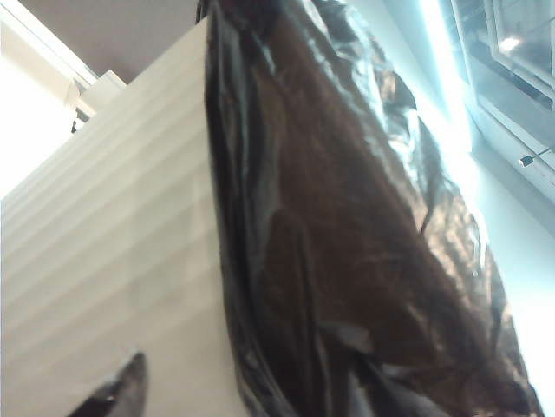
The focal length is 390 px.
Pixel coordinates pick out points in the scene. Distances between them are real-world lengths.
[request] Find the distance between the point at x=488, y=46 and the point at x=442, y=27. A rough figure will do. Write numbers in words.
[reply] Seven hundred twenty-four millimetres.
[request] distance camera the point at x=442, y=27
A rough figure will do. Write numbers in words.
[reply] Four thousand six hundred ninety-four millimetres.
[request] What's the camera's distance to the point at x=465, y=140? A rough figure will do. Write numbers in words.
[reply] Five thousand nine hundred sixty millimetres.
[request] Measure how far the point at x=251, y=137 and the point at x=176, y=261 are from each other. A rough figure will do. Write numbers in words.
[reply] Fifty-one millimetres.
